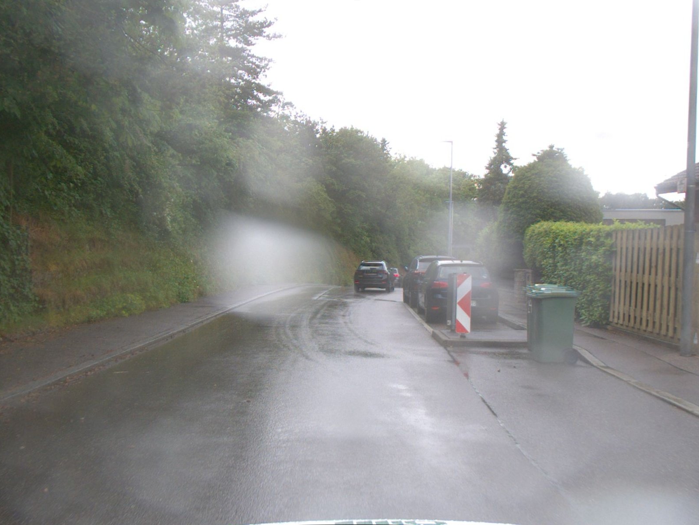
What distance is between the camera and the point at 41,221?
14.2 meters

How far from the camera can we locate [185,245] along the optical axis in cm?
2323

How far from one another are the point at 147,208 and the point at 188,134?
4.87m

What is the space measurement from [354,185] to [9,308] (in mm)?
61628

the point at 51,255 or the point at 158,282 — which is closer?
the point at 51,255

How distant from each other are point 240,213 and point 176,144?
6.33m

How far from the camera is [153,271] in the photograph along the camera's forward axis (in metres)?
18.9

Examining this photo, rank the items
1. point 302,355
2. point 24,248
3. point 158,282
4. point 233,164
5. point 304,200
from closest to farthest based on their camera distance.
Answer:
point 302,355 → point 24,248 → point 158,282 → point 233,164 → point 304,200

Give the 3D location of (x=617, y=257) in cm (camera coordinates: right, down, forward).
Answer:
(530, -11, 1392)

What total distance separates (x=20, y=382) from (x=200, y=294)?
1517cm

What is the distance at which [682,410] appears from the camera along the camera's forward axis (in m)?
7.27

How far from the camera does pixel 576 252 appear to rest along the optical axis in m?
15.5

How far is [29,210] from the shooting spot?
13.1 metres

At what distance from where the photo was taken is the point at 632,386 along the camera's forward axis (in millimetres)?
8721

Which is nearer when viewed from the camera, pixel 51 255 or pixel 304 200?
pixel 51 255

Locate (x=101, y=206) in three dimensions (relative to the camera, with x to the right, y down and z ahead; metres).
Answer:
(-5.97, -1.28, 17.01)

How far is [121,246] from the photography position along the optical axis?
1745 centimetres

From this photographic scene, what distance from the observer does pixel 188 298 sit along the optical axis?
67.3ft

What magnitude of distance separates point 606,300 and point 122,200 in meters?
11.6

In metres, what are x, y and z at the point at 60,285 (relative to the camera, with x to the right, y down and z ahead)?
(-5.61, 0.41, 13.75)

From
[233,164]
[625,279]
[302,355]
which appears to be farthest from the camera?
[233,164]

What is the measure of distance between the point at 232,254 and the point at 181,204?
24.2 ft

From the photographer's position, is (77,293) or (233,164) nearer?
(77,293)
